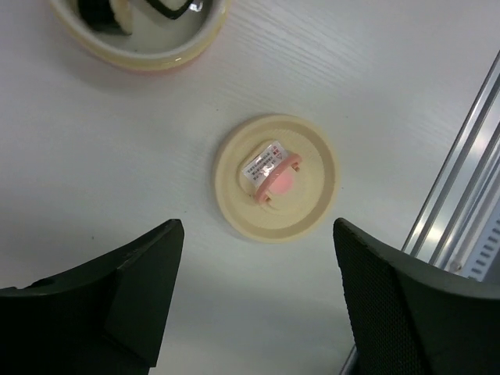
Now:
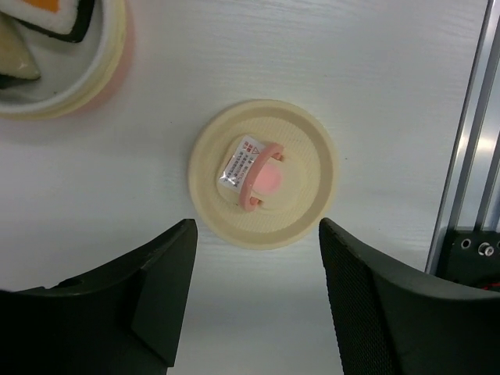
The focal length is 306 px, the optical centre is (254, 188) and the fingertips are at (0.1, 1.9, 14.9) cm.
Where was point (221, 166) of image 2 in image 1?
[247, 159]
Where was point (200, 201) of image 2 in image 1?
[221, 185]
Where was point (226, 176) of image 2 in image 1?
[250, 168]
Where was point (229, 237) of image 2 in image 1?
[237, 225]
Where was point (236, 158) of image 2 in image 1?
[262, 157]
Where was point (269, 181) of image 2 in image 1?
[282, 184]
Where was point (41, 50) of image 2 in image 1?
[139, 12]
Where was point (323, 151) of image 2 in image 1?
[329, 171]
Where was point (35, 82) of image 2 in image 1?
[125, 37]
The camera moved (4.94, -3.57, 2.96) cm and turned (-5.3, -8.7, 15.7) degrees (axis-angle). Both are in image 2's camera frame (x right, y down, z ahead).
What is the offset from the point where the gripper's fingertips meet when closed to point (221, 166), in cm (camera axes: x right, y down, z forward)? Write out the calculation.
In image 1: (247, 159)
Lens distortion: small
Without the rotation = (247, 159) rotated by (5.3, 8.7, -15.7) degrees = (282, 127)
Parallax in x = 282 - 221 = 61 px
Pixels from centre = 282 - 254 = 28 px
Depth = (focal length · move right - pixels from centre · move ahead) / parallax = (306 · 4.94 - 28 · 2.96) / 61 = (1511.64 - 82.88) / 61 = 1428.76 / 61 = 23.4 cm
Right of the camera = (x - centre x) · depth / focal length = (221 - 254) · 23.4 / 306 = -2.5 cm
Down from the camera = (y - centre y) · depth / focal length = (166 - 188) · 23.4 / 306 = -1.7 cm
From the fingertips = (right, down, depth) - fingertips = (-2.5, -1.7, 23.4) - (0.1, 1.9, 14.9) = (-2.6, -3.6, 8.5) cm
Would closing now pinch that exact spot? no
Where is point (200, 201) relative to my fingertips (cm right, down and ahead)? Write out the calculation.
In image 1: (221, 185)
Lens distortion: small
Without the rotation = (221, 185) rotated by (5.3, 8.7, -15.7) degrees = (264, 160)
Parallax in x = 264 - 200 = 64 px
Pixels from centre = 264 - 254 = 10 px
Depth = (focal length · move right - pixels from centre · move ahead) / parallax = (306 · 4.94 - 10 · 2.96) / 64 = (1511.64 - 29.6) / 64 = 1482.04 / 64 = 23.2 cm
Right of the camera = (x - centre x) · depth / focal length = (200 - 254) · 23.2 / 306 = -4.1 cm
Down from the camera = (y - centre y) · depth / focal length = (201 - 188) · 23.2 / 306 = 1.0 cm
From the fingertips = (right, down, depth) - fingertips = (-4.1, 1.0, 23.2) - (0.1, 1.9, 14.9) = (-4.2, -0.9, 8.3) cm
Would closing now pinch that exact spot? no
